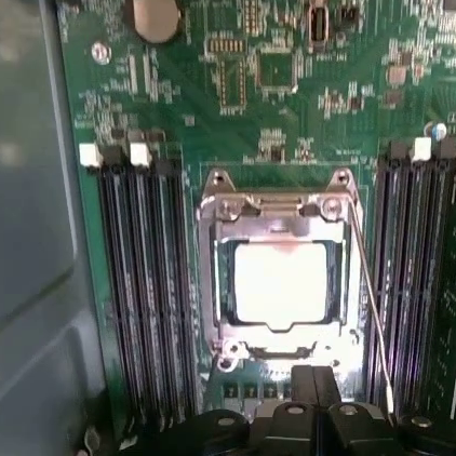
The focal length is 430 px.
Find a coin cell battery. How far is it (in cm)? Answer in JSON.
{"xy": [155, 12], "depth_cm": 16.8}
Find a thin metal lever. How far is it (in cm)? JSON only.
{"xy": [374, 308], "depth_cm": 20.4}
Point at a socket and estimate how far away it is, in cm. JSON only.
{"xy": [218, 215], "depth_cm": 19.1}
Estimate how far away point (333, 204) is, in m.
0.19
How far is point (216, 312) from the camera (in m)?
0.21
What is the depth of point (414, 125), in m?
0.19
